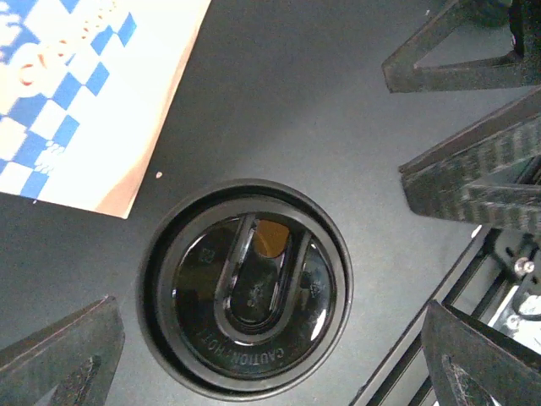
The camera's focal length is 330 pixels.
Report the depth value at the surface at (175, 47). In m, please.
0.189 meters
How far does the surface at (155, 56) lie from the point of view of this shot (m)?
0.166 meters
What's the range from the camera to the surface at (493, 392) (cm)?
6.6 centimeters
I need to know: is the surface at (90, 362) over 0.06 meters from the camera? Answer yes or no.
yes
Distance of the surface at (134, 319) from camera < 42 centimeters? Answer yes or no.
yes
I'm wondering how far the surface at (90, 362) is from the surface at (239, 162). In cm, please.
18.2 centimeters
